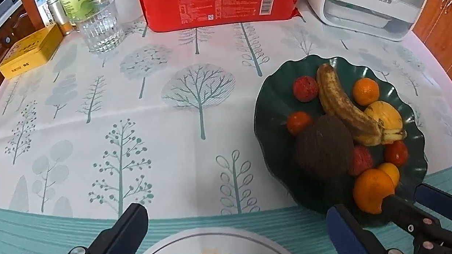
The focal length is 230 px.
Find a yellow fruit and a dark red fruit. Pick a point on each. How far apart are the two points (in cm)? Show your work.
Yellow fruit: at (391, 169), depth ≈ 20.7 cm
Dark red fruit: at (305, 88), depth ≈ 26.1 cm
Gap in the image plane ≈ 13.1 cm
Depth gap = 26.1 - 20.7 = 5.4 cm
Distance = √(gap in the image plane² + depth gap²) = √(13.1² + 5.4²) = 14.2 cm
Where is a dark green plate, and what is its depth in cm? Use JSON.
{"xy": [275, 103], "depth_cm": 26.6}
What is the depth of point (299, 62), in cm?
29.3
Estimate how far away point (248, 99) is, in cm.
28.7
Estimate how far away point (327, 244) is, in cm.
20.2
